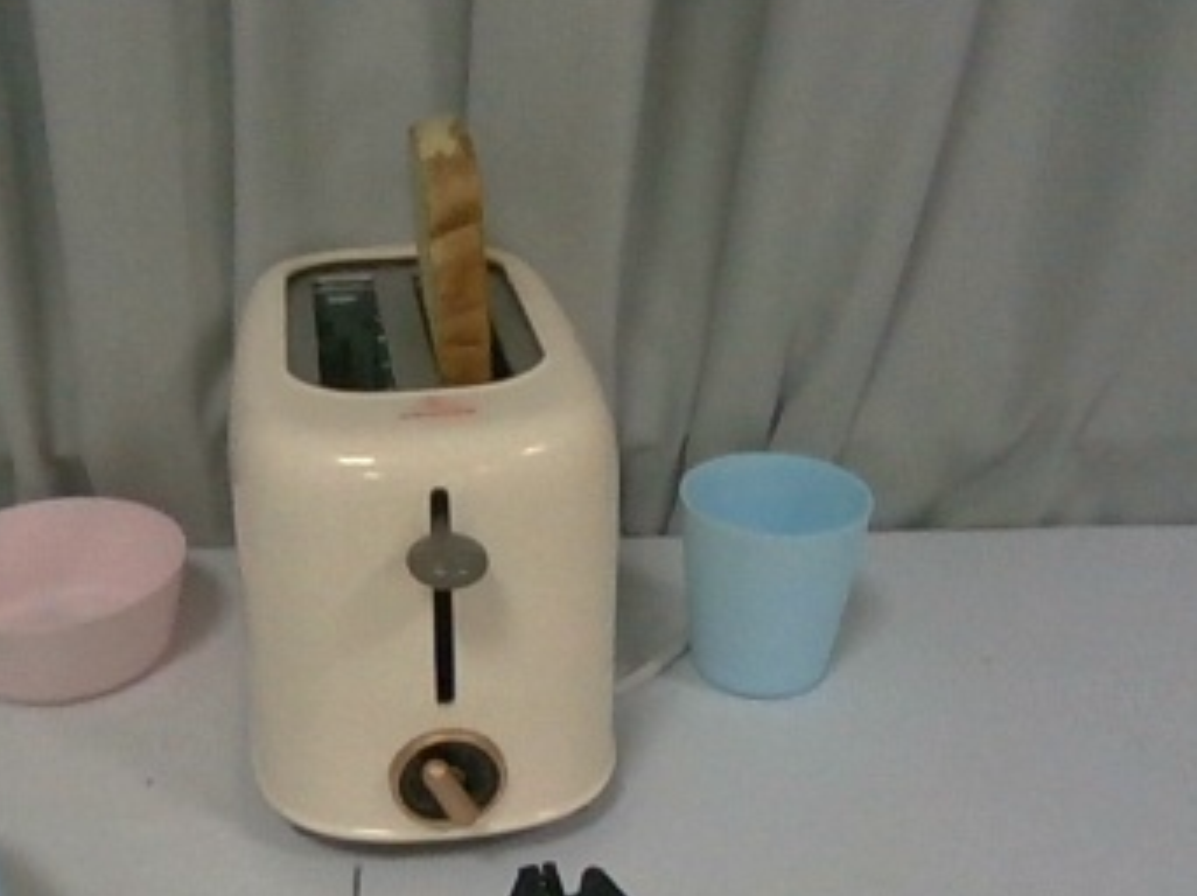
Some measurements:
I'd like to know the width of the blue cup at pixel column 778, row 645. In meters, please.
I'd put it at 0.066 meters.
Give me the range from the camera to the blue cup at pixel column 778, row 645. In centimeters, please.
Somewhere near 56.9 centimeters.
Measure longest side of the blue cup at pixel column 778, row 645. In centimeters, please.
Looks like 10.5 centimeters.
